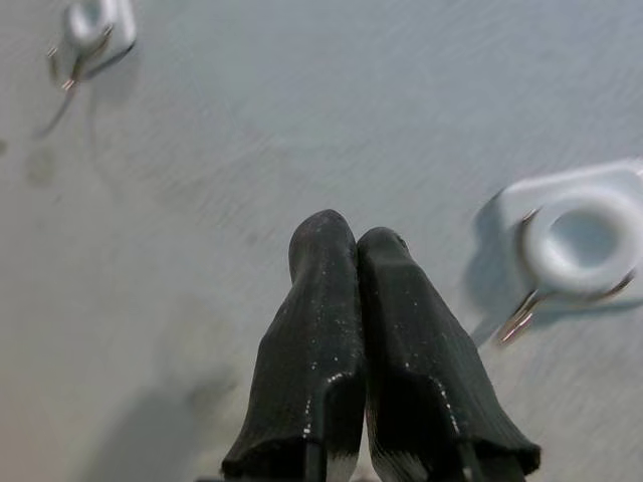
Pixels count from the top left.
Looking through the camera, the surface at <235, 263> is about 17 cm away.
The surface at <560, 379> has a depth from the camera of 12 cm.
Relative to the camera, the surface at <453, 248> sits at a depth of 13 cm.
As for the surface at <615, 184> and the surface at <452, 278>, the farther away is the surface at <452, 278>.
In camera coordinates, the surface at <587, 447> has a depth of 12 cm.
The z-distance from the camera to the surface at <511, 286> is 12 cm.
